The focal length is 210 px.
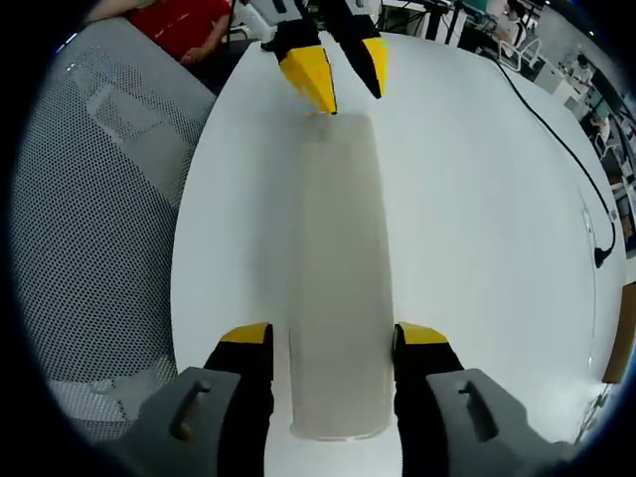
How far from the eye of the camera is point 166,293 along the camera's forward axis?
0.520ft

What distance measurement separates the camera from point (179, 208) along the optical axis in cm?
17.0

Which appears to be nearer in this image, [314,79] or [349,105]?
[314,79]

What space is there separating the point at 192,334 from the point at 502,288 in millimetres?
264

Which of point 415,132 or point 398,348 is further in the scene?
point 415,132

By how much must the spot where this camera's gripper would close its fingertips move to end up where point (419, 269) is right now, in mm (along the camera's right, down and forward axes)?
(56, -30, 14)

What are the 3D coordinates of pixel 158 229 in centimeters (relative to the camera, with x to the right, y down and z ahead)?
(-17.1, -0.5, 16.2)

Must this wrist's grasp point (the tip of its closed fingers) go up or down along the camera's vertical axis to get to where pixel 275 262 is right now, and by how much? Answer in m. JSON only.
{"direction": "up", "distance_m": 0.035}

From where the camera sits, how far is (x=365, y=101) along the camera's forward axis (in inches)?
7.76

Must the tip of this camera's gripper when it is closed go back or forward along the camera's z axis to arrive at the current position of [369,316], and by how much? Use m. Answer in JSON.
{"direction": "back", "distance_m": 0.030}

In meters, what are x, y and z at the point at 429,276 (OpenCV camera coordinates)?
(0.075, 0.031, 0.139)

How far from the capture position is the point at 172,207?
0.18 m

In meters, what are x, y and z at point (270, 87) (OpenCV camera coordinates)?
(-0.073, -0.189, 0.217)

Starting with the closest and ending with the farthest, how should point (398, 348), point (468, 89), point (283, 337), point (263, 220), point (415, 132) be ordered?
1. point (398, 348)
2. point (283, 337)
3. point (263, 220)
4. point (415, 132)
5. point (468, 89)

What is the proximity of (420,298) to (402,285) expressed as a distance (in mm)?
17

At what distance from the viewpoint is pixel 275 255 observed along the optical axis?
0.15 m

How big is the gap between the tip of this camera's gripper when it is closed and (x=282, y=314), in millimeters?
43

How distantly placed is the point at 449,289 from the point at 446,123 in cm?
17.8

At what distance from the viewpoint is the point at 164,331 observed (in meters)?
0.14

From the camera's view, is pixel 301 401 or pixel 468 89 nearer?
pixel 301 401

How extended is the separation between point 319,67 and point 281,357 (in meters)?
0.19

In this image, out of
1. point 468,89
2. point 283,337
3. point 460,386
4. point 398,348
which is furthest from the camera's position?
point 468,89

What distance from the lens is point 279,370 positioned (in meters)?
0.12

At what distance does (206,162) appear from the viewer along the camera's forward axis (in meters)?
0.18

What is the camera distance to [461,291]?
0.438ft

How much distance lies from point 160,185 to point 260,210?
126 millimetres

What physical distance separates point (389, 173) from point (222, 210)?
14.5 cm
